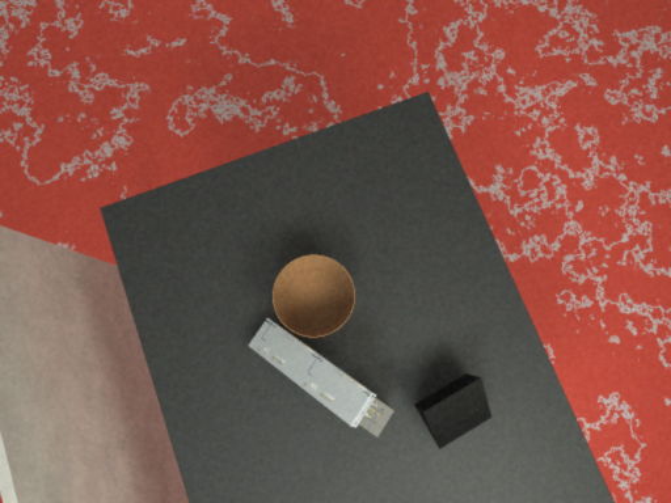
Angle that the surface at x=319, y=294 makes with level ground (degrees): 0
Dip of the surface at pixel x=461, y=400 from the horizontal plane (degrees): 46
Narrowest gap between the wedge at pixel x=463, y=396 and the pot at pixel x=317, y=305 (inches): 8
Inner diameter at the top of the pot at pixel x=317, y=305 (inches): 6
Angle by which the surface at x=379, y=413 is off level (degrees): 1
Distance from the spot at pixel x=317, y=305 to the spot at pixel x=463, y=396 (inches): 12
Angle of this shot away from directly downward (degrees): 11
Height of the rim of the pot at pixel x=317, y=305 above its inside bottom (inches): 3
